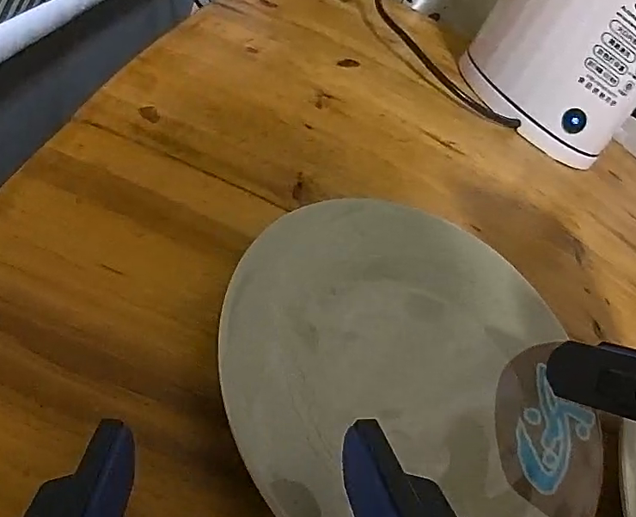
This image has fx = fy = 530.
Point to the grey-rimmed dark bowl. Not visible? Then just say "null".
null
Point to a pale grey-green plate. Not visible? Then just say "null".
(367, 341)
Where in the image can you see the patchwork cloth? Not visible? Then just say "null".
null
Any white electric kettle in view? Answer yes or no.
yes
